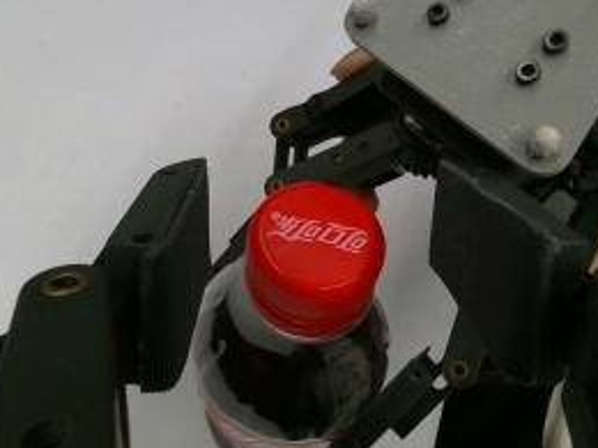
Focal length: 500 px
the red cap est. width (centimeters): 3.0
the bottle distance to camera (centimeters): 12.1
